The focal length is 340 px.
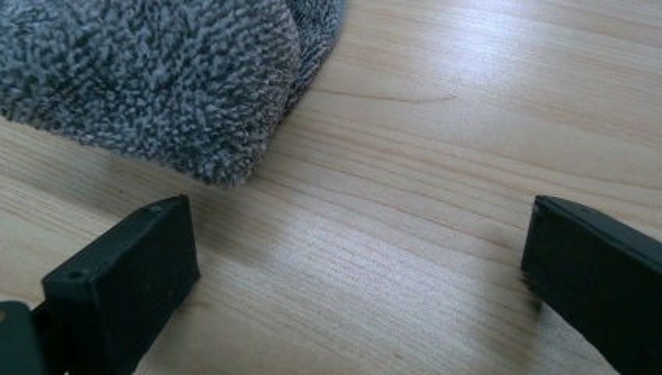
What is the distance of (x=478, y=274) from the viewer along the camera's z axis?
0.10 m

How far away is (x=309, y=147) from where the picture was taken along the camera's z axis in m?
0.12

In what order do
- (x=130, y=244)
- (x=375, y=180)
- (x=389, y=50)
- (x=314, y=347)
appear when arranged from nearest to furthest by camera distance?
1. (x=130, y=244)
2. (x=314, y=347)
3. (x=375, y=180)
4. (x=389, y=50)

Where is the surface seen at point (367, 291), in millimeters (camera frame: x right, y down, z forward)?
(11, 29, 95)

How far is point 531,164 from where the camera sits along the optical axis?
0.369ft

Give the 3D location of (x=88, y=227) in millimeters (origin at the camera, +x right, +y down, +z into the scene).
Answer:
(-74, 12, 103)

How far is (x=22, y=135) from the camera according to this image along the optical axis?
0.12 m

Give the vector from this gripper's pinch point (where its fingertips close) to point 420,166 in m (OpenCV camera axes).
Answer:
(0.021, -0.013, 0.000)

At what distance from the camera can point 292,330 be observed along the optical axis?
9.1 centimetres

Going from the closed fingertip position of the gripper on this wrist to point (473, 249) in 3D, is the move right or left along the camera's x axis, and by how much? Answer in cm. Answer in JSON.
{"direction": "right", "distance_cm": 3.4}

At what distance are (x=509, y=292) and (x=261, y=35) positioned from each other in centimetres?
9.2

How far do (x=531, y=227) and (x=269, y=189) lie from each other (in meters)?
0.07

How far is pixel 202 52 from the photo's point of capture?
0.212 ft

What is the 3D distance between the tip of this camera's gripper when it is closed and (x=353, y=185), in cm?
0.8

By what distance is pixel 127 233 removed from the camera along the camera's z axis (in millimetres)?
64

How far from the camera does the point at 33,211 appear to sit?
0.10 meters

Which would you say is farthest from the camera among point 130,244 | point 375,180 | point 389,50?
point 389,50

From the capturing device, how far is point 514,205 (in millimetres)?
106

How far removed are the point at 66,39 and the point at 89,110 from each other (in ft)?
0.04

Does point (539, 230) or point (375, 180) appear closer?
point (539, 230)

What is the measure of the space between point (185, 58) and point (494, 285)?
96mm

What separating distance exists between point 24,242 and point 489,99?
0.16 meters

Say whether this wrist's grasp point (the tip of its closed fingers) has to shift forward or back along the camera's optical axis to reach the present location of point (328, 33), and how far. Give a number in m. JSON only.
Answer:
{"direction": "forward", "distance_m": 0.022}

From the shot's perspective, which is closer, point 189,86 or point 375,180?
point 189,86

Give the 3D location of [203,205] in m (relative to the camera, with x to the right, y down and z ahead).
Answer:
(-0.040, 0.006, 0.107)

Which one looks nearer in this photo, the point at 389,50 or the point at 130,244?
the point at 130,244

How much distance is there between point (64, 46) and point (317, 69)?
0.08m
